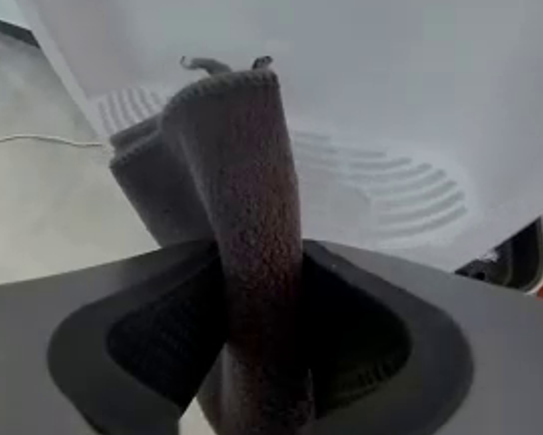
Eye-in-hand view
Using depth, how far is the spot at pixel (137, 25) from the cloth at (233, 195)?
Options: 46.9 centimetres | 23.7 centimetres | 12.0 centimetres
12.0 centimetres

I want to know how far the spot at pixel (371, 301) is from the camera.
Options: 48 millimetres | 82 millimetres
82 millimetres

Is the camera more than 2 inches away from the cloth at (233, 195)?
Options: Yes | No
Yes

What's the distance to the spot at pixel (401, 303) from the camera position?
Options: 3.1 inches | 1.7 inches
3.1 inches

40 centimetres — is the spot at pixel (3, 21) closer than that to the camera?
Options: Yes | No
No

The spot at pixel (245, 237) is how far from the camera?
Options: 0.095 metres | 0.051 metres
0.095 metres

